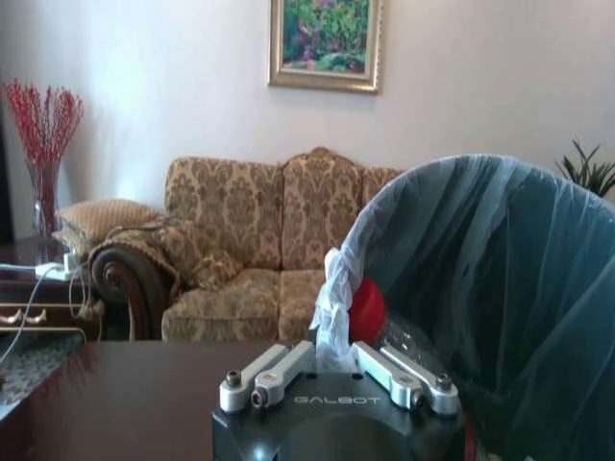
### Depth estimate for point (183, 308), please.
Approximately 1.44 metres.

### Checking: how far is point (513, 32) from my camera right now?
Approximately 2.34 metres.

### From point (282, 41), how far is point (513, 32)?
Approximately 1.74 metres.

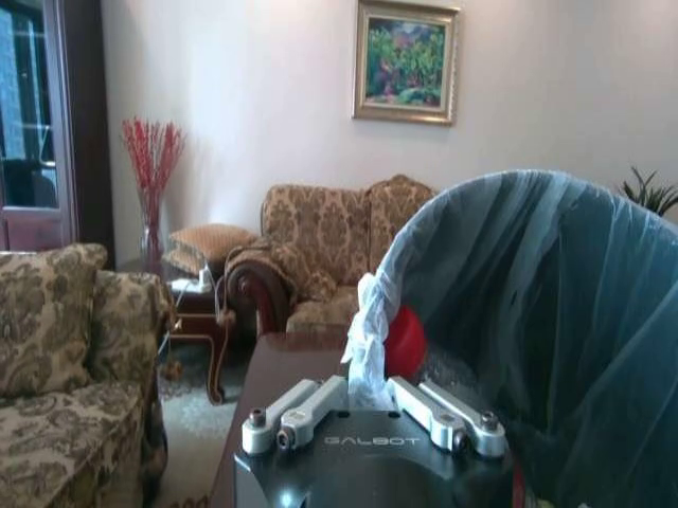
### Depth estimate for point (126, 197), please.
Approximately 2.59 metres.

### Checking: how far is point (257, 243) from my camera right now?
Approximately 2.22 metres.

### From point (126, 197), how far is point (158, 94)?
Approximately 0.63 metres.

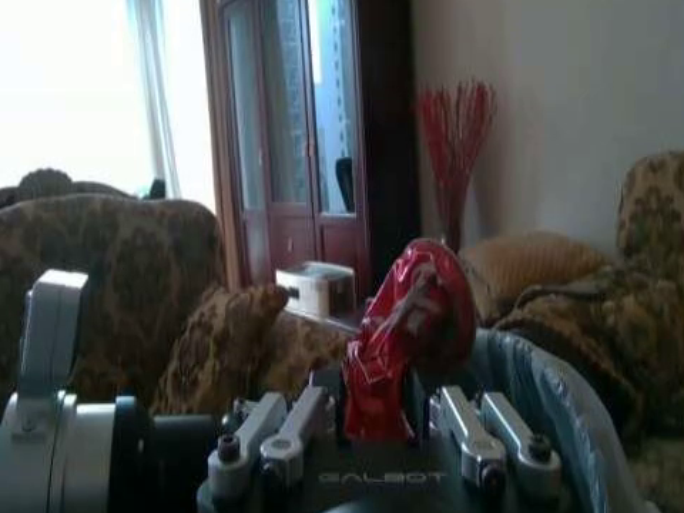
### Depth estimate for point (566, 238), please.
Approximately 1.85 metres.

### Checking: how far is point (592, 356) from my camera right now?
Approximately 1.17 metres.

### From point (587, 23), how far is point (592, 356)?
Approximately 1.22 metres.

